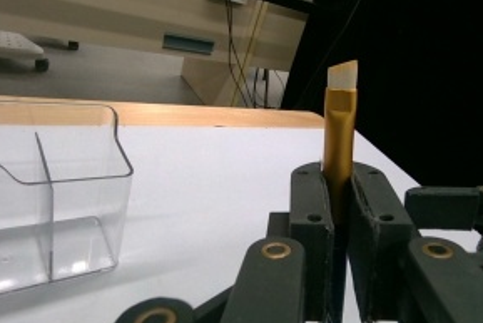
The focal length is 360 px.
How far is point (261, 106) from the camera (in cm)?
197.8
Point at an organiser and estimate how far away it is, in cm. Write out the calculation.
Location: (39, 171)
Edges: (37, 104), (37, 285)
Span in the image = 285 - 104 = 181 px
Actual span ≈ 11.3 cm
Distance = focal length · actual span / span in the image = 360 · 11.3 / 181 = 22.5 cm
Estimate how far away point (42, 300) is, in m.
0.226
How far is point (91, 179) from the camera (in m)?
0.206
